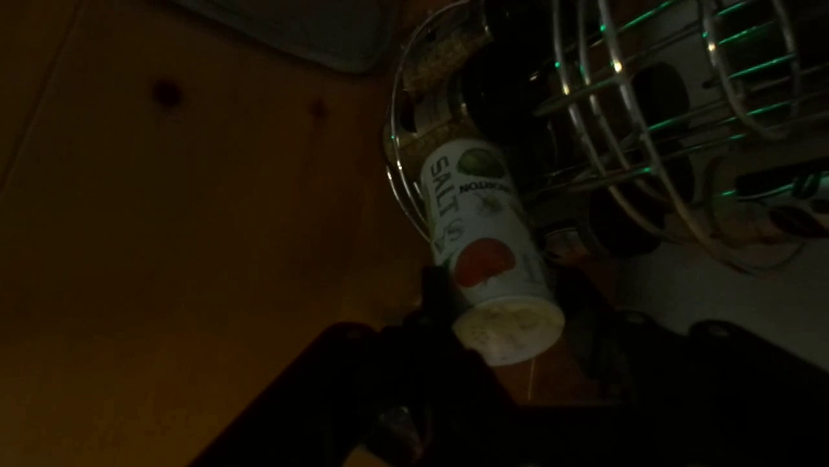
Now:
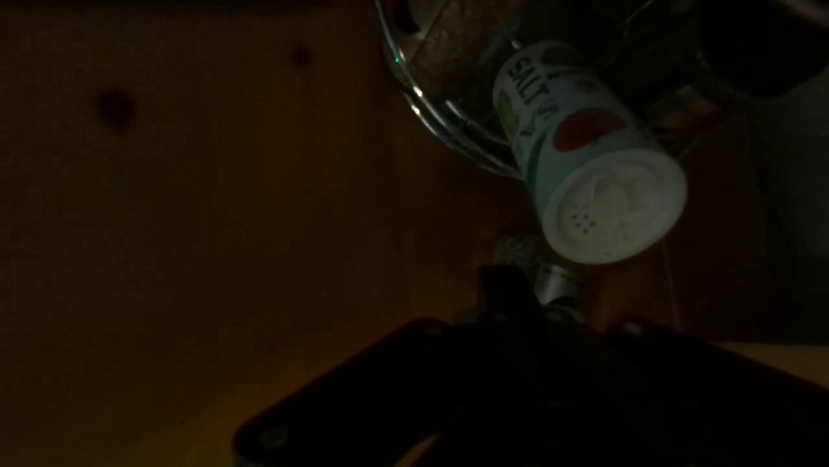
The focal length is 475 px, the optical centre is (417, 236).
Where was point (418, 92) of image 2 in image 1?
[399, 167]
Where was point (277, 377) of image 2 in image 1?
[212, 346]
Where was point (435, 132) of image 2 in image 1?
[398, 201]
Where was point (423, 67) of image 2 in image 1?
[409, 155]
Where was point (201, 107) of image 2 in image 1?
[231, 118]
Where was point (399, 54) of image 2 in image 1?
[395, 140]
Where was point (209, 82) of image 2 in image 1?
[244, 102]
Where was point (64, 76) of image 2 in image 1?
[136, 57]
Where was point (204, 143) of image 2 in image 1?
[224, 145]
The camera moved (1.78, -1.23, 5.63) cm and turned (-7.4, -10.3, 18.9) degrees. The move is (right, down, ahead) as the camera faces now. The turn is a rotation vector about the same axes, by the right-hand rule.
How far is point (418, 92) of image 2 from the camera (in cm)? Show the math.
Same point in image 1: (399, 167)
Lens distortion: small
Without the rotation = (399, 167) rotated by (7.4, 10.3, -18.9) degrees = (452, 99)
Shift in x = 452 - 418 = 34 px
Pixels from centre = 452 - 417 = 35 px
Depth = (focal length × move right - pixels from centre × move ahead) / shift = (475 × 1.78 - 35 × 5.63) / 34 = (845.5 - 197.05) / 34 = 648.45 / 34 = 19.1 cm
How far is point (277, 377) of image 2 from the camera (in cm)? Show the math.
Same point in image 1: (212, 346)
Lens distortion: small
Without the rotation = (212, 346) rotated by (7.4, 10.3, -18.9) degrees = (342, 322)
Shift in x = 342 - 277 = 65 px
Pixels from centre = 342 - 417 = -75 px
Depth = (focal length × move right - pixels from centre × move ahead) / shift = (475 × 1.78 - (-75) × 5.63) / 65 = (845.5 - (-422.25)) / 65 = 1267.75 / 65 = 19.5 cm
